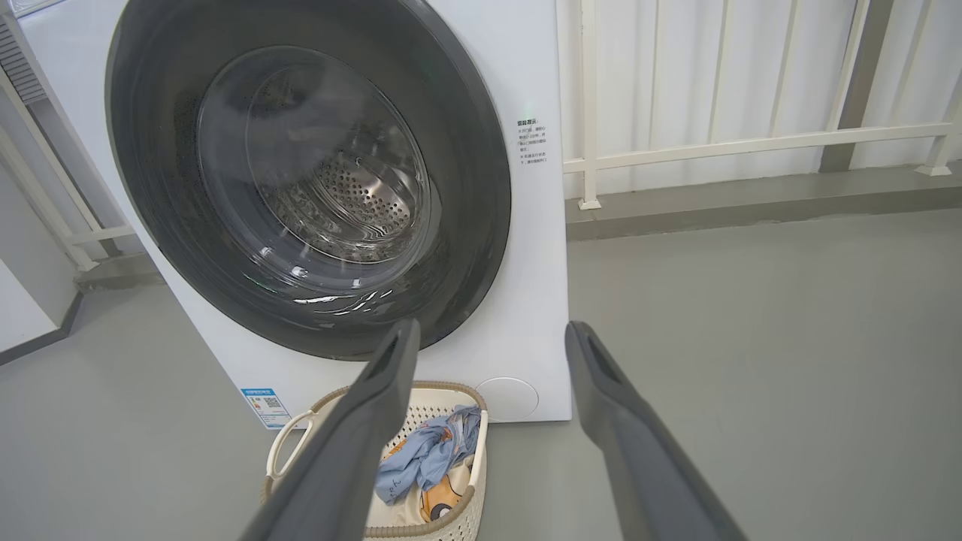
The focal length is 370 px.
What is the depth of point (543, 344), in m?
0.524
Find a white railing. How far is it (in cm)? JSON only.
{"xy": [639, 158], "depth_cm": 117.2}
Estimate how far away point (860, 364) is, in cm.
61.0
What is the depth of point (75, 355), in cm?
104.8
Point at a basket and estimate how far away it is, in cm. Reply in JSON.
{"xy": [436, 395], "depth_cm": 57.9}
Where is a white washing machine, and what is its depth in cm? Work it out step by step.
Position in the image: (319, 136)
Edge pixels: (126, 215), (561, 203)
Size in the image = √((561 − 126)² + (215 − 203)²) = 435 px
Real size ≈ 55.2 cm
Depth = focal length × real size ÷ size in the image = 370 × 55.2 ÷ 435 = 47.0 cm
